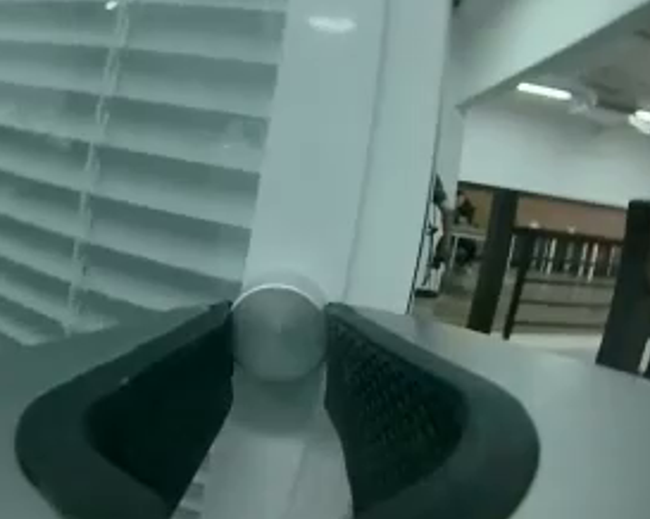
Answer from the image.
<question>Distance of point (339, 165) relative to point (279, 174)? Answer in m. Format: JSON</question>
<answer>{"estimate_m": 0.021}</answer>
<question>How far into the scene is point (279, 174), counting from the camera? Answer in m. Format: JSON</question>
<answer>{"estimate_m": 0.120}</answer>
<question>Quick one: depth of point (339, 165)? Answer in m. Format: JSON</question>
<answer>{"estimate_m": 0.120}</answer>
